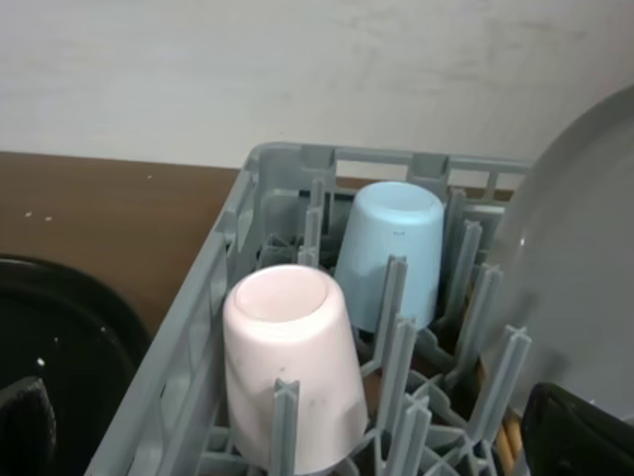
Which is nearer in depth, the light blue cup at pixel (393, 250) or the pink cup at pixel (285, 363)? The pink cup
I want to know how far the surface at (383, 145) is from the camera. 61.3 cm
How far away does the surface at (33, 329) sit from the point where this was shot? 34.4 cm
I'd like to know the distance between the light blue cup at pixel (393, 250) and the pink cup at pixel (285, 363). 12.8 cm
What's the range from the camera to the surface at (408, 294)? 32.9 cm
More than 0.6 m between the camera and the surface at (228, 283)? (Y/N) N
